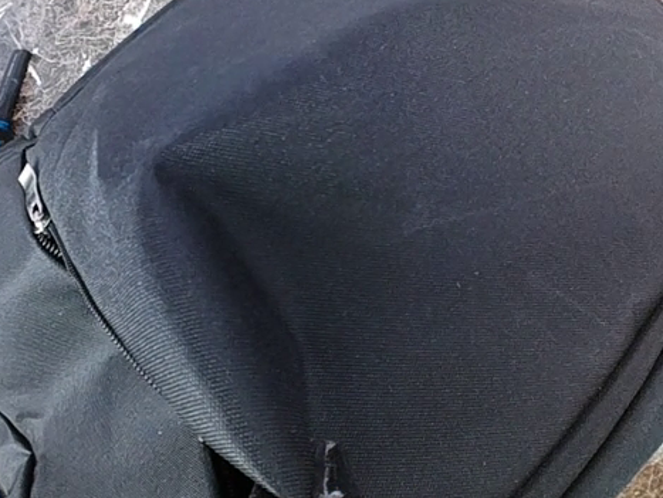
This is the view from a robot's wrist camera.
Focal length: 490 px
point (x=493, y=34) observed depth	21 cm
closer to camera (point (x=456, y=128) vs point (x=58, y=161))	Point (x=58, y=161)
camera depth of point (x=24, y=423)	18 cm
nearest pick (point (x=577, y=419), point (x=507, y=48))	Point (x=577, y=419)
depth at point (x=557, y=185)	21 cm
estimated 3D distance, point (x=24, y=423) to point (x=507, y=48)	29 cm
real distance point (x=456, y=128) to point (x=577, y=419)	13 cm
